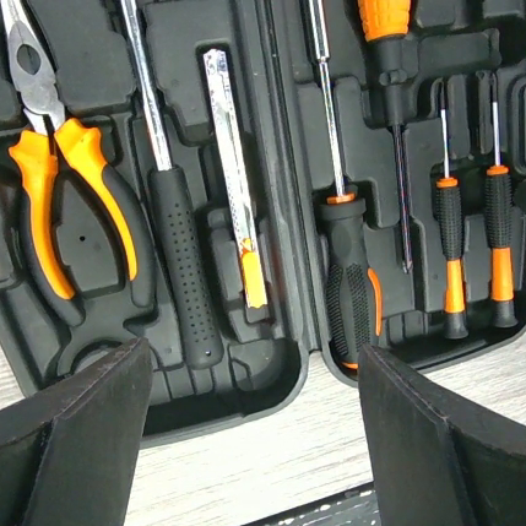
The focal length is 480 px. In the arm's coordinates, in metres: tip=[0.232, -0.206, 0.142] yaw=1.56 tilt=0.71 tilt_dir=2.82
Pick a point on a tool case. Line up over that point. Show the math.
Tool case: at (223, 411)
Where the gripper would land: (204, 286)
Gap right in the picture ~ 0.010 m
Gap up in the picture ~ -0.072 m
Picture right, in the arm's axes = (cos(yaw), sin(yaw)) = (cos(1.56), sin(1.56)) = (0.011, 1.000)
Picture up, in the arm's axes = (-sin(yaw), cos(yaw)) = (-1.000, 0.011)
Move = gap right * picture right + gap up * picture up = 0.010 * (0.011, 1.000) + (-0.072) * (-1.000, 0.011) = (0.072, 0.009) m
Goal = tip + move = (0.232, -0.206) + (0.072, 0.009) = (0.304, -0.197) m
Distance to move = sqrt(0.072**2 + 0.009**2) = 0.073 m
Lined up before the move (within 0.02 m)? 0.073 >= 0.02, so no
